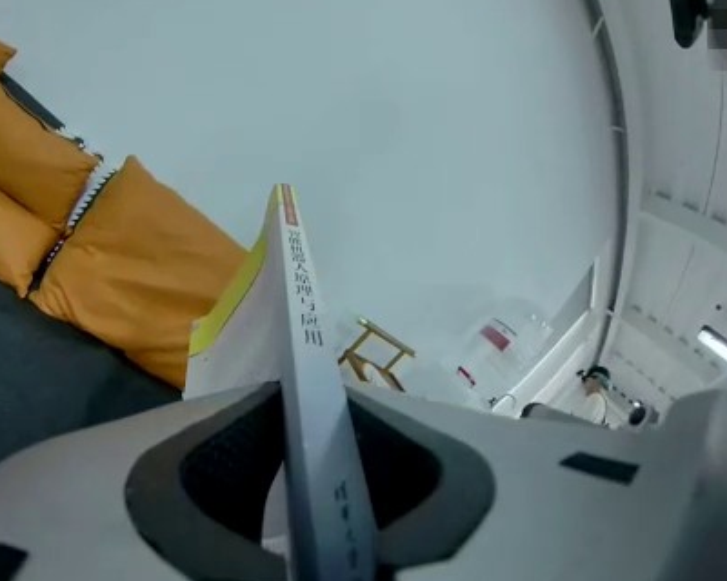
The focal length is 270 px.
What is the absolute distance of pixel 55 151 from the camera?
265mm

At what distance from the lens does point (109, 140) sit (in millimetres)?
409

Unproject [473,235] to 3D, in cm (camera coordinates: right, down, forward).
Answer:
(47.3, -22.3, 115.4)

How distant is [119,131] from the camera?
0.411m

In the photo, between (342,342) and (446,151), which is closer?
(446,151)

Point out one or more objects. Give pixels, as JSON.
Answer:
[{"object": "book", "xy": [298, 360]}]

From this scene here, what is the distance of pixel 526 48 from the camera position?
0.817 metres

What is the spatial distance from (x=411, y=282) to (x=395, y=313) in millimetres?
149

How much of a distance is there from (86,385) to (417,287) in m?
1.093

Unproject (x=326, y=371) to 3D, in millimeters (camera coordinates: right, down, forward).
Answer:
(-14, 31, 105)

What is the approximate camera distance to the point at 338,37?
541 millimetres

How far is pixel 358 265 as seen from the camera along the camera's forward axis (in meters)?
0.954

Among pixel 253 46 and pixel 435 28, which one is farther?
pixel 435 28

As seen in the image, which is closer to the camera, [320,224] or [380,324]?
[320,224]

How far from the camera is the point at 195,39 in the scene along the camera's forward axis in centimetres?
38.9

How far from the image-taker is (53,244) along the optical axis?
340mm

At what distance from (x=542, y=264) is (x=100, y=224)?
2.023m

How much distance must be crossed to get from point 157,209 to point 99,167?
0.213m
